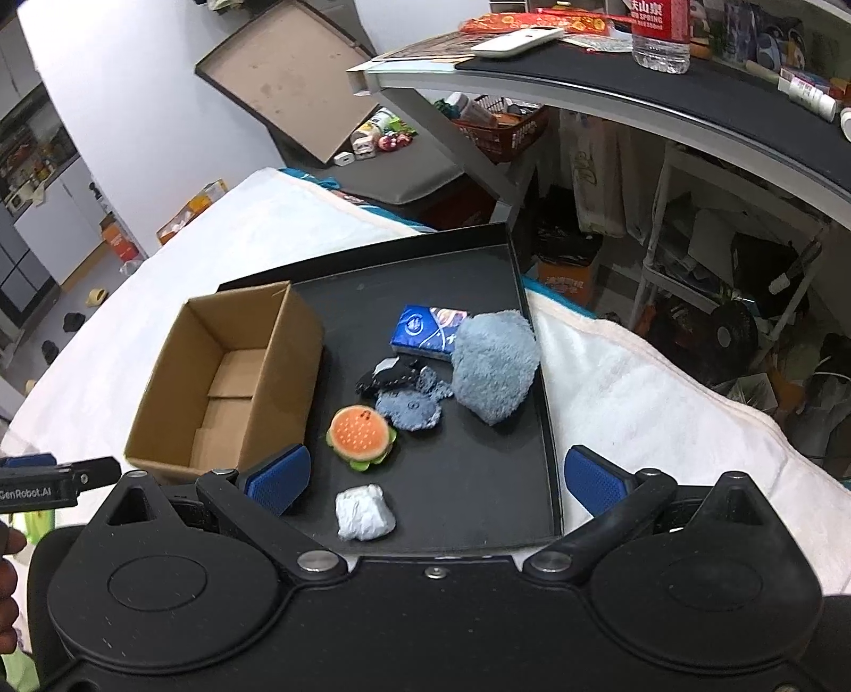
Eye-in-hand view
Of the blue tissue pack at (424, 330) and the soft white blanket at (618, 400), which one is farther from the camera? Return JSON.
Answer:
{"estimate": "blue tissue pack"}
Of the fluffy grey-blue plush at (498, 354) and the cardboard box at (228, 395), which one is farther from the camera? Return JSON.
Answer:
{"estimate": "cardboard box"}
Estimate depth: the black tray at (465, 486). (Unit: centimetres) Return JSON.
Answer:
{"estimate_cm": 31.1}
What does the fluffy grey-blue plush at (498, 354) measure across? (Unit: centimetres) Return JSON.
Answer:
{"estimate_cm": 6.5}
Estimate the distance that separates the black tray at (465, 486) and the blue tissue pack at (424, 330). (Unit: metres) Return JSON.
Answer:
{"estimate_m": 0.155}
